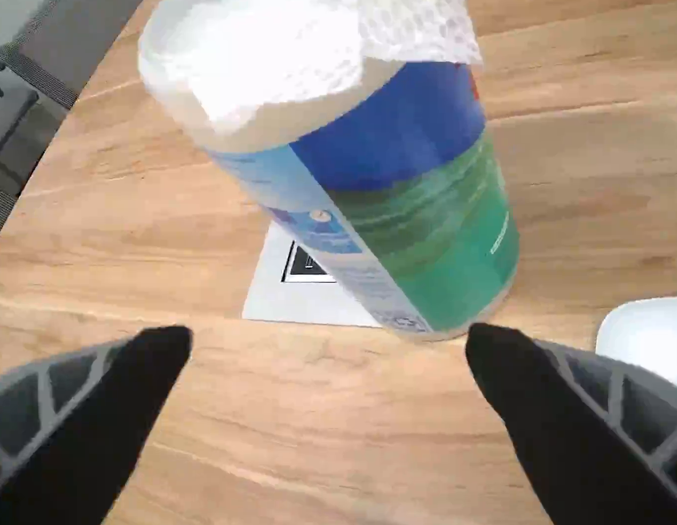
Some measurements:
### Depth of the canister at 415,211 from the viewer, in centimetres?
18.1 centimetres

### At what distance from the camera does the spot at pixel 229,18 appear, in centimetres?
12.8 centimetres

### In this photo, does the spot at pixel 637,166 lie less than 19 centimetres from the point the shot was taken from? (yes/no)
no

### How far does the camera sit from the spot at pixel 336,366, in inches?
12.3 inches

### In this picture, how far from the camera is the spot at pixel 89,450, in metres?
0.081 metres

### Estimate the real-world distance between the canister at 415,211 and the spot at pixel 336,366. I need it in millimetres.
159 millimetres

